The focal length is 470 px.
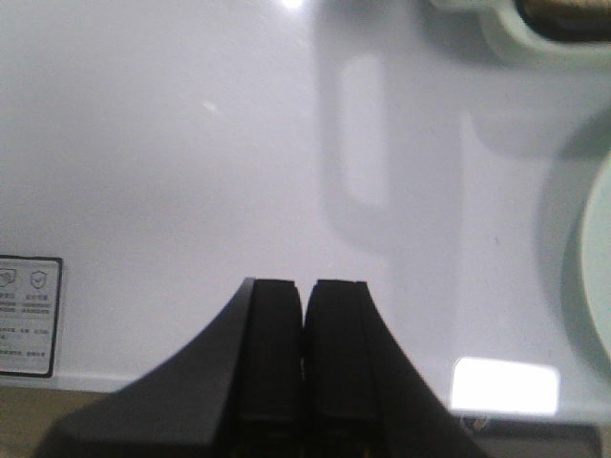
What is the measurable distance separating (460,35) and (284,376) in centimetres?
27.8

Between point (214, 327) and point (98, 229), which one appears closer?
point (214, 327)

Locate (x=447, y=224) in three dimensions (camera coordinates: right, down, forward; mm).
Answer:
(87, 10, 289)

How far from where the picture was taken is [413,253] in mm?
288

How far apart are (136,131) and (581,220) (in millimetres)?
279

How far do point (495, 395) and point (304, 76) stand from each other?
0.742ft

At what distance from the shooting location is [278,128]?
11.70 inches

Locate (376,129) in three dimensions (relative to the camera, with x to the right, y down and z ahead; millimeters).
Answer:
(44, -50, 296)

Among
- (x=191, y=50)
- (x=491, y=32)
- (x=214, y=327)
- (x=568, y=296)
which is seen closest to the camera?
(x=214, y=327)

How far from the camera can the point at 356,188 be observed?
29.3 centimetres

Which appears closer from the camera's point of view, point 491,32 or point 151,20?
point 491,32

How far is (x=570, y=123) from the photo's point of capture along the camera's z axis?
29.1cm

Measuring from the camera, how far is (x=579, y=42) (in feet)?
0.780

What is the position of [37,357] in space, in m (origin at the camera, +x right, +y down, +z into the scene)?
(-0.162, 0.090, 0.285)

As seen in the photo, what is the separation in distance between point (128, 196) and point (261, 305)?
0.220 m

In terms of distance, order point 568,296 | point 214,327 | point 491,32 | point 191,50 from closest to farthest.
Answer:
point 214,327 → point 491,32 → point 568,296 → point 191,50

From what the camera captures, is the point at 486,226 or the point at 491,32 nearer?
the point at 491,32

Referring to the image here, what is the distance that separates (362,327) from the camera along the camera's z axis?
0.094 metres

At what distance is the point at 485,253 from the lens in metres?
0.286

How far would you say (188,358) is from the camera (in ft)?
0.261

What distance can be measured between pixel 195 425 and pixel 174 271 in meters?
0.238

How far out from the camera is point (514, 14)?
0.237m

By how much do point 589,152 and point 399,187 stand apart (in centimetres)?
11.7
